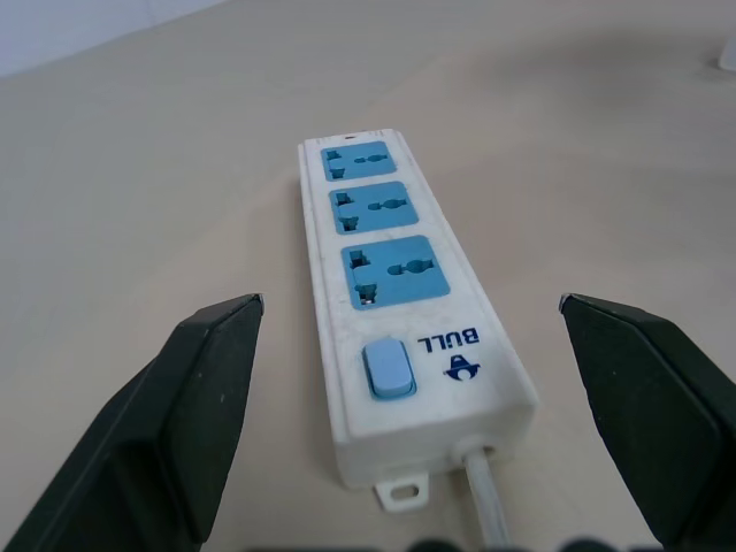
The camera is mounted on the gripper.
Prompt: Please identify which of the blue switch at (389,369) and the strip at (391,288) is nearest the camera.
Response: blue switch

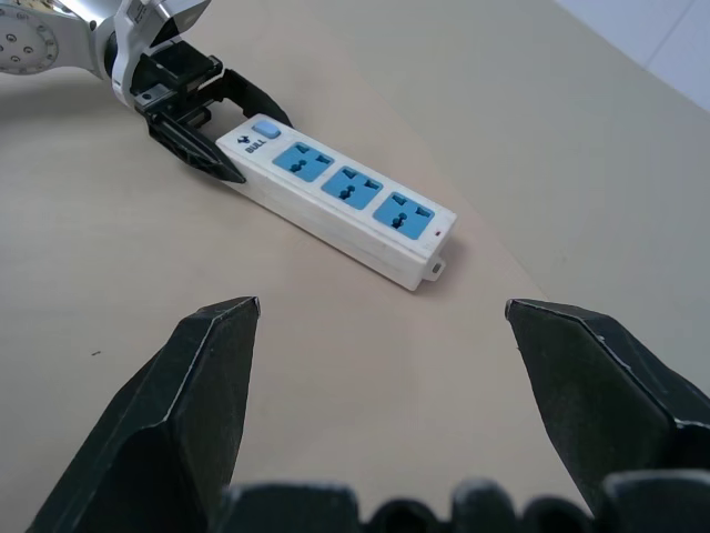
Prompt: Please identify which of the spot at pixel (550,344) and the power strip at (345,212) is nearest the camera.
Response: spot at pixel (550,344)

